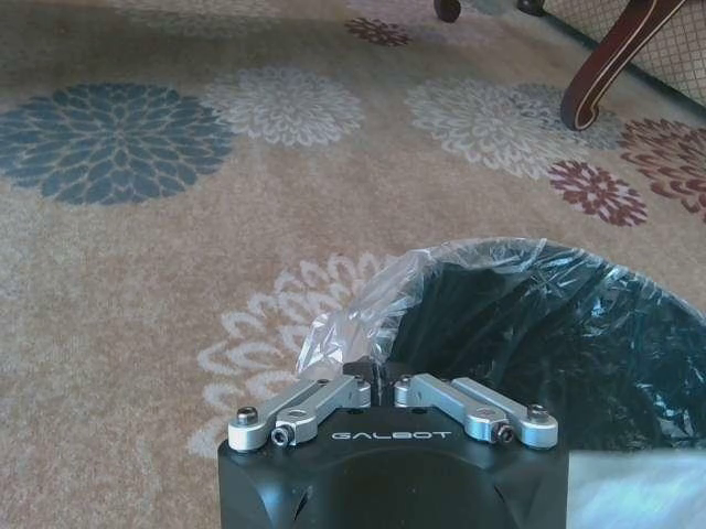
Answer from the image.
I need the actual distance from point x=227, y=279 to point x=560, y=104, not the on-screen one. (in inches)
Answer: Looks like 37.1 in.
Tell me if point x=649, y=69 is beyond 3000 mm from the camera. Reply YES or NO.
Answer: NO
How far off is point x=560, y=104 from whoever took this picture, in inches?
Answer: Point x=560, y=104 sits about 42.2 in away.
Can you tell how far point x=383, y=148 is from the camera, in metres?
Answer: The depth is 0.863 m.
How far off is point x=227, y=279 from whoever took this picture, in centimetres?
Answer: It's about 57.6 cm away.
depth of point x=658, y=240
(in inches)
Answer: 32.5 in.
